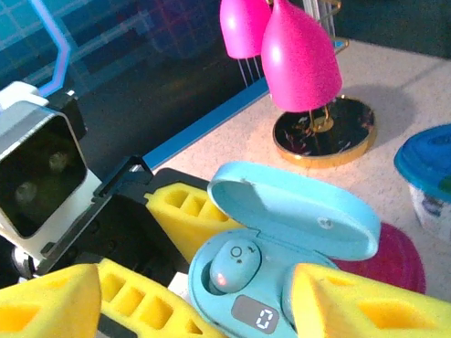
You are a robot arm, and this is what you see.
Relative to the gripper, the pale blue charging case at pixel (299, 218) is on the right.
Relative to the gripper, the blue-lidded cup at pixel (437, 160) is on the right.
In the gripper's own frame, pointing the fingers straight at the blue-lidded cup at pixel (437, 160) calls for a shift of 235 mm to the right and 87 mm down.
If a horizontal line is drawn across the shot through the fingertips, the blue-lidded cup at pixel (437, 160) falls above it.
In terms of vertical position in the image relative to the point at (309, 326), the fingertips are further up.
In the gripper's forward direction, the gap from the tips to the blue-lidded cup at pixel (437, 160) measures 233 mm.
